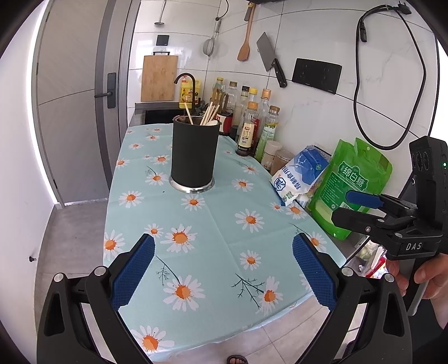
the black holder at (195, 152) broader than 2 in Yes
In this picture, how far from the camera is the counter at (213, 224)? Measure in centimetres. 34.2 cm
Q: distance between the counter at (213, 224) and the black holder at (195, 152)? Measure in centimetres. 15.4 cm
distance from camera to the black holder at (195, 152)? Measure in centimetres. 36.2 cm
